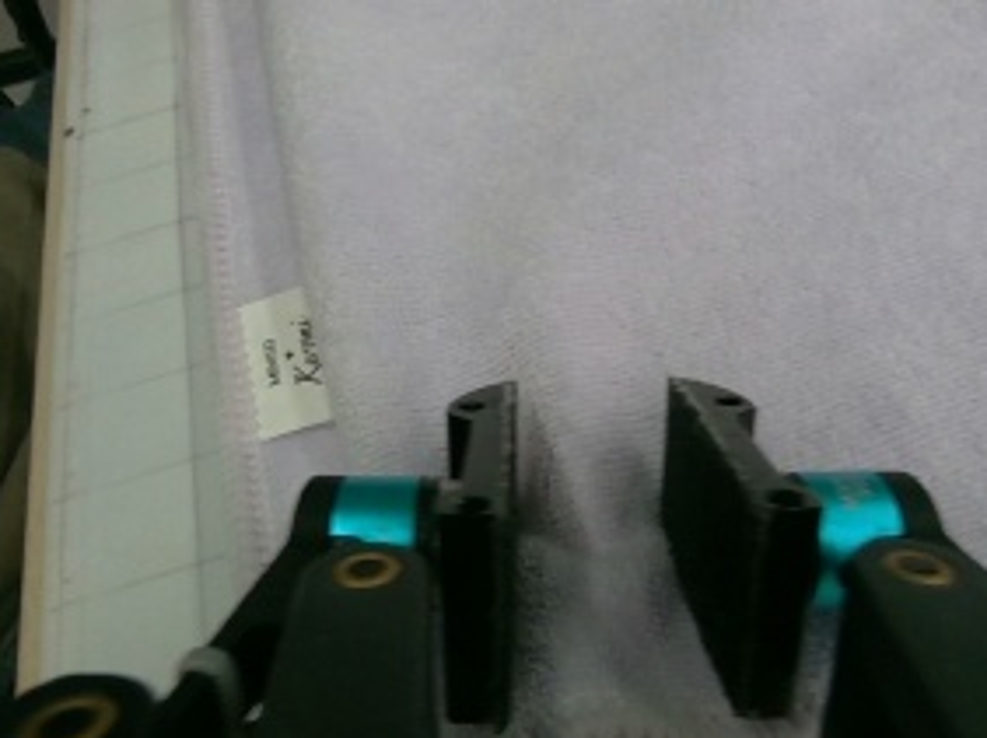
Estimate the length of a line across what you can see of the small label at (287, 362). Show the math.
True size ~ 1.1 cm
Endpoints: (251, 370), (316, 356)
Size in the image = sqrt((316 - 251)**2 + (370 - 356)**2) = 66 px
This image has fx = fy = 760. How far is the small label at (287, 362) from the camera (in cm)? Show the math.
Distance from the camera = focal length * true size / size in the image = 760 * 1.1 / 66 = 12.7 cm
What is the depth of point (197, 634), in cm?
11.4
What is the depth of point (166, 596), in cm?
11.5
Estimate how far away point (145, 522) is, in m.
0.122
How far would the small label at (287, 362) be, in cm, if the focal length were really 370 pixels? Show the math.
Distance from the camera = focal length * true size / size in the image = 370 * 1.1 / 66 = 6.2 cm
